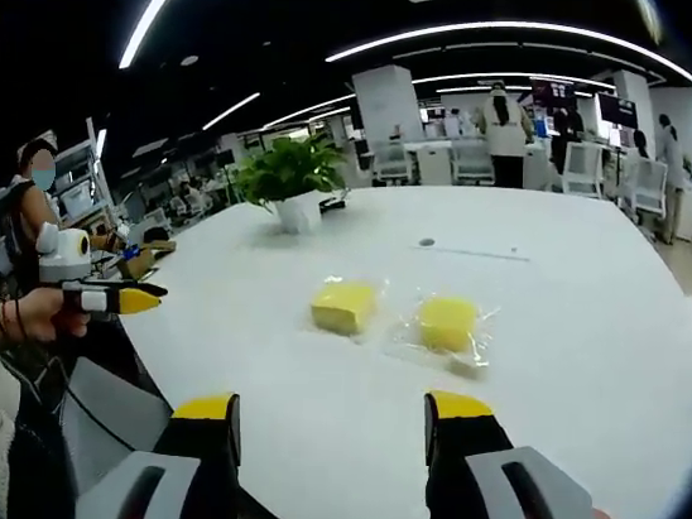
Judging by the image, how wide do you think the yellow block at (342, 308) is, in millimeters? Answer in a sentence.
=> The yellow block at (342, 308) measures 95 mm across.
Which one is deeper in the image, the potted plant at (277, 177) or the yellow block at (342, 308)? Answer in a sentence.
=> Comparing the yellow block at (342, 308) with the potted plant at (277, 177), the object at greater depth is the potted plant.
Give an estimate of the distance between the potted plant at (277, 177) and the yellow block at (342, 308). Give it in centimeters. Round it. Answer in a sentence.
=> The distance separating the potted plant at (277, 177) and the yellow block at (342, 308) is roughly 56 cm.
